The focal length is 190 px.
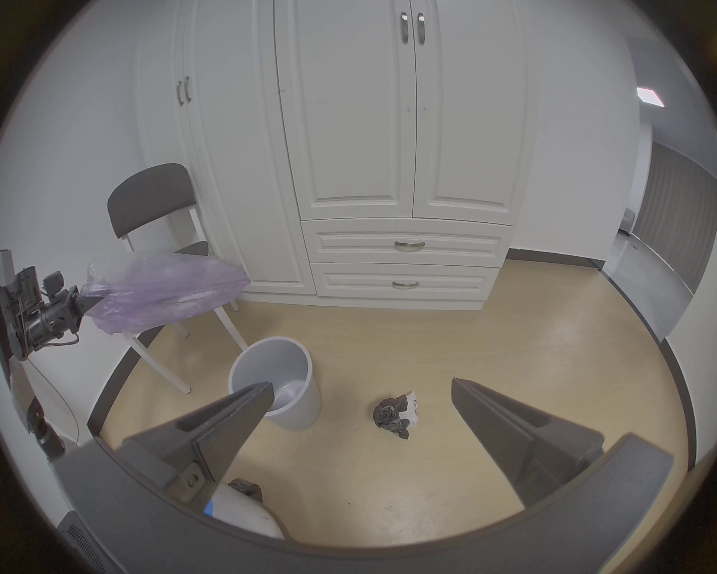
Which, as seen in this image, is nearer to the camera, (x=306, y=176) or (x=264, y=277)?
(x=306, y=176)

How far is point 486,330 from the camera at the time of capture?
765mm

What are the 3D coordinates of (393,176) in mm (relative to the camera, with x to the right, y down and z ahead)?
(109, -343, 547)

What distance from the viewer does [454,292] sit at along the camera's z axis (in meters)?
0.799

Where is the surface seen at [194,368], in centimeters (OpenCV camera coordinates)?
(-74.0, 36.3, 67.0)

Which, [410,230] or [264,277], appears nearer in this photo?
[410,230]

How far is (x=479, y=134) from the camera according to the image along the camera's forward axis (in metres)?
0.421

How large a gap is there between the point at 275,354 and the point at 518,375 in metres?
0.882

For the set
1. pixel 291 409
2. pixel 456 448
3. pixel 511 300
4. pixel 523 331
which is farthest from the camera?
pixel 511 300

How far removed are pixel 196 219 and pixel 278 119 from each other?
1.730 ft

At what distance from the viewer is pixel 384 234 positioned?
2.207 ft

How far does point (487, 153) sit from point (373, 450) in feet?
3.119

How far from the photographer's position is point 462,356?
68.5cm

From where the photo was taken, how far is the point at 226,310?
96.8 centimetres

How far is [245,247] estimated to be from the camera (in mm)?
773

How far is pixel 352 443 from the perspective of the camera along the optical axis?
1.586ft

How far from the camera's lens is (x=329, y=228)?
0.682 metres

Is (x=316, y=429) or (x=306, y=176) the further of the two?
(x=306, y=176)

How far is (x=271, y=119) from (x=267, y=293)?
30.42 inches

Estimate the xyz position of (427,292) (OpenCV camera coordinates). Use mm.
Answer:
(298, 18, 815)

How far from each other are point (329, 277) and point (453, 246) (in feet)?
1.676

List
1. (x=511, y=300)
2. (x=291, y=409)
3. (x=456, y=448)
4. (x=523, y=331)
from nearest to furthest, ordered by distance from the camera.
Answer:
(x=291, y=409)
(x=456, y=448)
(x=523, y=331)
(x=511, y=300)

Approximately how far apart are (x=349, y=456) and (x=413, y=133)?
0.948m
